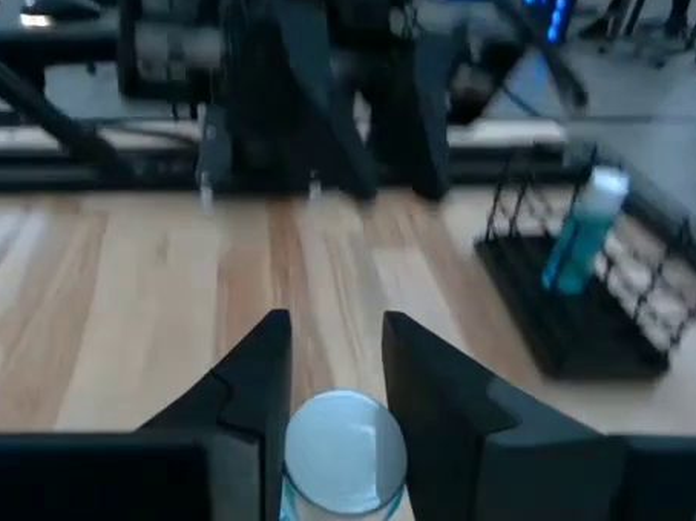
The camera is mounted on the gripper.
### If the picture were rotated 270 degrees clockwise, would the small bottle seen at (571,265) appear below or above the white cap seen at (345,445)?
Above.

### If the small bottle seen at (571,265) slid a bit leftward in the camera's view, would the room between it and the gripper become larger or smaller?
Smaller.

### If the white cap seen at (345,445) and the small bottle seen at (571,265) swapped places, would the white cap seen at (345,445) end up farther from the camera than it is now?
Yes.

